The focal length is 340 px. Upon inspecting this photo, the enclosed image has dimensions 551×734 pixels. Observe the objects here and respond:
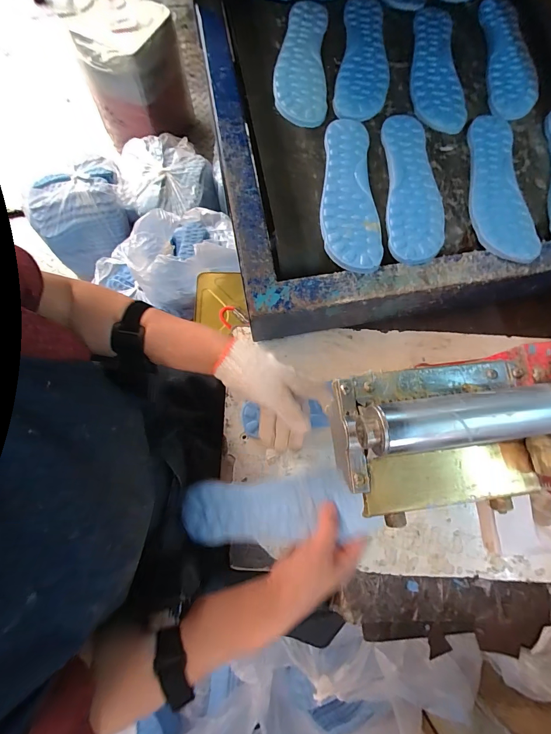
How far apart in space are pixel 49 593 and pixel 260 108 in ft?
2.006

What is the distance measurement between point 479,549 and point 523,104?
2.200ft

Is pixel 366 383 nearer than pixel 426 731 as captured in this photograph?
Yes

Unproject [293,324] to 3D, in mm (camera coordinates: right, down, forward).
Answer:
(25, -60, 469)

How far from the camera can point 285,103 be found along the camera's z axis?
49.3cm

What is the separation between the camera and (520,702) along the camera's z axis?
0.469 m

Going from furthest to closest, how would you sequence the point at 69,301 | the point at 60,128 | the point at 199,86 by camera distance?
1. the point at 60,128
2. the point at 199,86
3. the point at 69,301

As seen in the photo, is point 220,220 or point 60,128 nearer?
point 220,220

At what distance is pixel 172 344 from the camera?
37.1 cm

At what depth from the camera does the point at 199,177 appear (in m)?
1.043

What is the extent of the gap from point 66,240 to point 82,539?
1.064 m

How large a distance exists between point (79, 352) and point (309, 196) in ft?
1.164

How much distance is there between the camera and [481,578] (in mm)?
463

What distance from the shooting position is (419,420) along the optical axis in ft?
0.821

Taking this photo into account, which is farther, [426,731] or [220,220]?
[220,220]

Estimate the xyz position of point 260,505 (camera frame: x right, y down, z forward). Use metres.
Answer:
(-0.017, 0.156, 0.378)

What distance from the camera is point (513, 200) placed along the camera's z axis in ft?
1.533

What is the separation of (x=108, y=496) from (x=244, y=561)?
0.860 feet

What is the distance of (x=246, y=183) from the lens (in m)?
0.460

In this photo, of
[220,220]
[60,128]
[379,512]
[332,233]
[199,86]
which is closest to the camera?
[379,512]

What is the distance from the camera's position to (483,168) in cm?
48.2

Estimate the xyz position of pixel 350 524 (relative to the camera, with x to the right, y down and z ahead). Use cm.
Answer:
(7.9, 16.5, 35.2)

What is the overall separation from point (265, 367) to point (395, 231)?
10.59 inches
